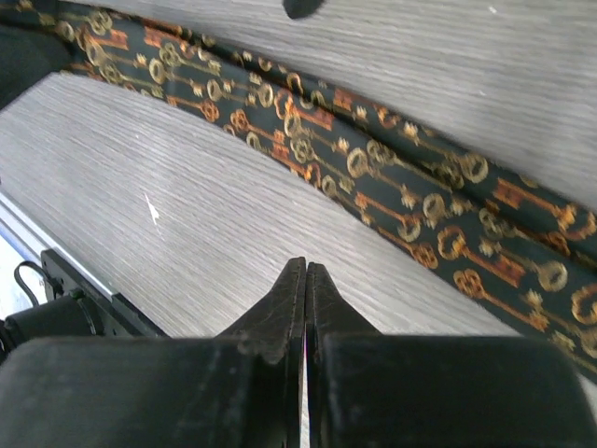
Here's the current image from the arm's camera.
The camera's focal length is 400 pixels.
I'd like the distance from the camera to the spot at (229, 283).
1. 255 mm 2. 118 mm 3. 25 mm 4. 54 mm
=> 1.
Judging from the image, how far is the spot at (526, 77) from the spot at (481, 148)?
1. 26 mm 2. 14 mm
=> 1.
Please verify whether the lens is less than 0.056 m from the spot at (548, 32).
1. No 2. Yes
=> 1.
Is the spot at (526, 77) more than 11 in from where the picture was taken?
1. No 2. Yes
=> 1.
